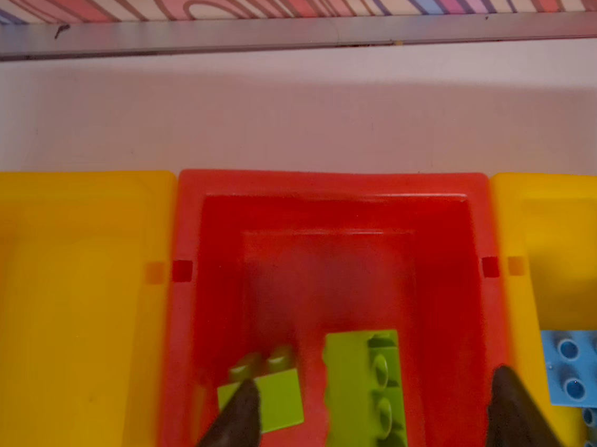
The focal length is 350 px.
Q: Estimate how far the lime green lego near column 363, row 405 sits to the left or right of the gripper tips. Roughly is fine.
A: right by 1 centimetre
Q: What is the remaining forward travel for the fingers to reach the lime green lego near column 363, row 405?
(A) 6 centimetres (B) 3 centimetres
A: (B) 3 centimetres
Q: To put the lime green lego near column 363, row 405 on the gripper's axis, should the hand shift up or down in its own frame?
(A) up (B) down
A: (B) down
